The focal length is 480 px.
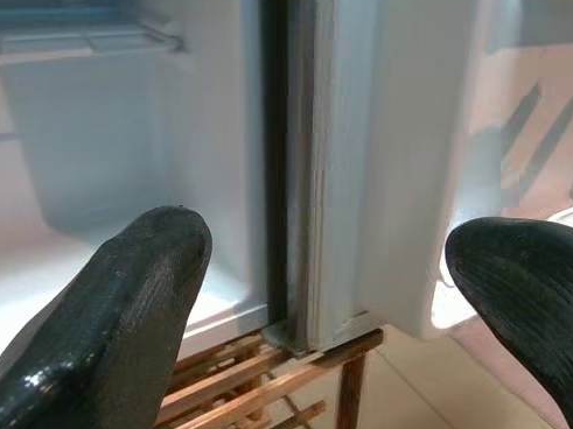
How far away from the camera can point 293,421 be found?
0.569 meters

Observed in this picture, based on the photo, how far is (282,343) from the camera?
38.8 centimetres

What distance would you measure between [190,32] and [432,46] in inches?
7.37

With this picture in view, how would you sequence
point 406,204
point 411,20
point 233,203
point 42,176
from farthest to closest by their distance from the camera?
point 42,176 → point 233,203 → point 406,204 → point 411,20

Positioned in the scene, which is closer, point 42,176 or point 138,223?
point 138,223

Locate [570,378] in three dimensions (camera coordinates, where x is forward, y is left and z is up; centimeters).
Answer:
(6.9, -4.2, -2.4)

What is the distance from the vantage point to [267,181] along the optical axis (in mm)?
327

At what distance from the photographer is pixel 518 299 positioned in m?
0.080

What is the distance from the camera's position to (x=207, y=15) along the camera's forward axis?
316mm

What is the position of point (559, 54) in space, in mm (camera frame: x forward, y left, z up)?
(357, -217, 127)

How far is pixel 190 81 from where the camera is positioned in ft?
1.206

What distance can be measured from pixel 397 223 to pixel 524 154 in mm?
173

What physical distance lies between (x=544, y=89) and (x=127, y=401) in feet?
1.306

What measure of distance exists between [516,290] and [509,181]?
1.159 feet

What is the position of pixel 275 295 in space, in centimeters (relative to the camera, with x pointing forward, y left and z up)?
(37.6, 0.7, -6.3)

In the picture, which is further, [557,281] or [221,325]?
[221,325]

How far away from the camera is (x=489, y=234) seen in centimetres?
9.0

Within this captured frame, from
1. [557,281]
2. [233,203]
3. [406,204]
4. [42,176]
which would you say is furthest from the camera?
[42,176]

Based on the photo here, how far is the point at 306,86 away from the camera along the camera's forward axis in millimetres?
271

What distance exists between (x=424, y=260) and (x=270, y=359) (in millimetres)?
156

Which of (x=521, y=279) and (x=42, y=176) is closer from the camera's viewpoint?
(x=521, y=279)

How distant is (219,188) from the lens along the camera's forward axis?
0.378m

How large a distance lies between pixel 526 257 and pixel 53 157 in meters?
0.443
